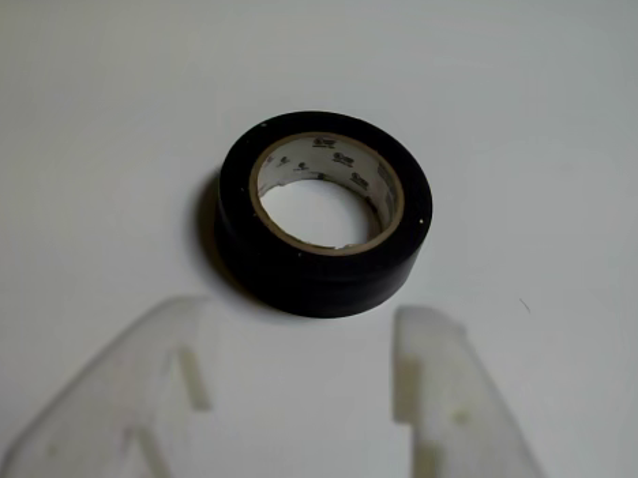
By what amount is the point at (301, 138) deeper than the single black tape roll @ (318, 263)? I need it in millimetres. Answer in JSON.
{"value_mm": 38}
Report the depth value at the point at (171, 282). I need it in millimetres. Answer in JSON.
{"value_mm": 259}
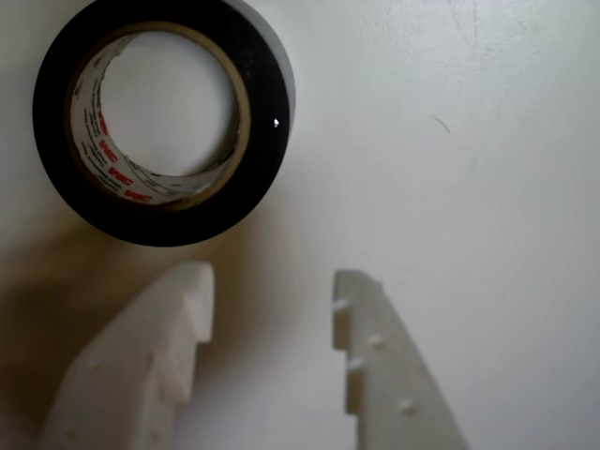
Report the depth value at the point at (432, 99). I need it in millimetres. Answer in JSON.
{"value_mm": 140}
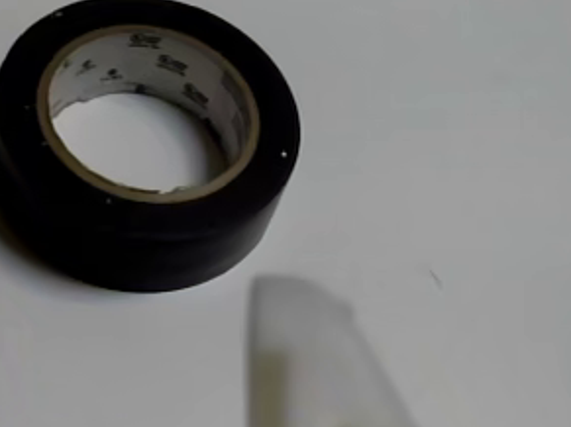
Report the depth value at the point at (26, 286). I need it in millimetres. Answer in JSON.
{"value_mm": 221}
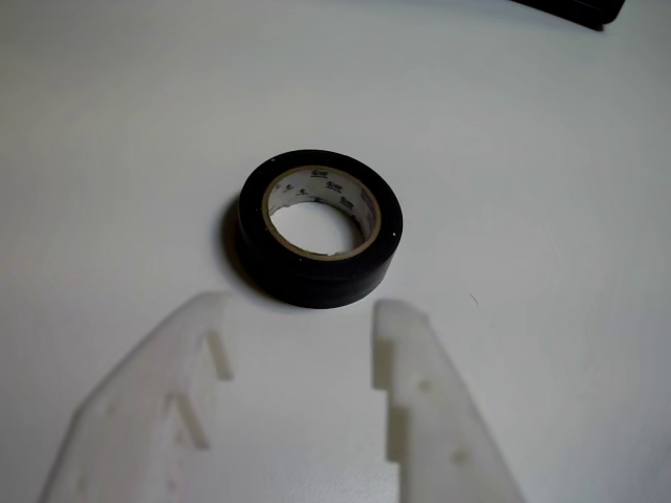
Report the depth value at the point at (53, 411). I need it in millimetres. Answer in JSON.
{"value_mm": 204}
